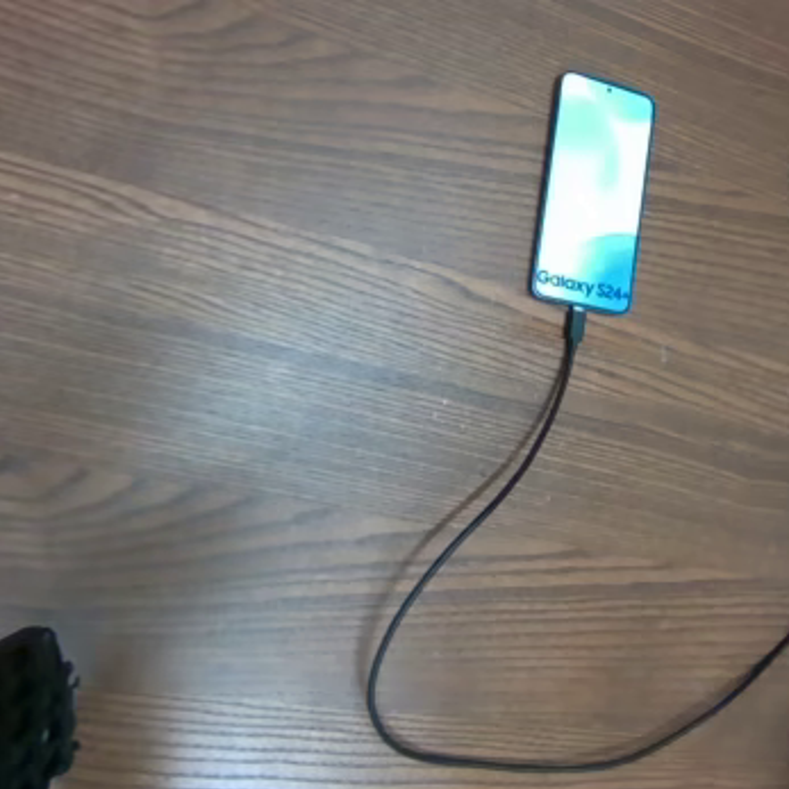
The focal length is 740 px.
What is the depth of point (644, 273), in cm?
52.4
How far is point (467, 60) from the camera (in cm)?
48.0
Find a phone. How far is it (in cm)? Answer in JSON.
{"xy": [592, 201], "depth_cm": 49.9}
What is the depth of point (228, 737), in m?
0.434
